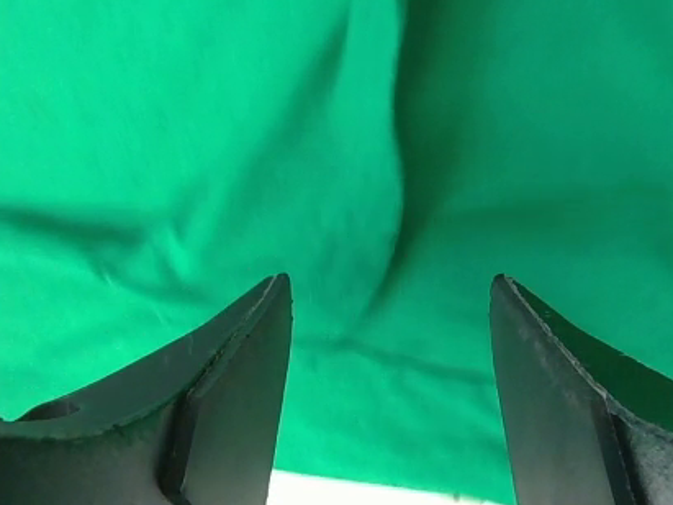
fingertip plane to the green cloth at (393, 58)	55 mm
the green cloth side-to-side offset relative to the gripper	right: 1 mm
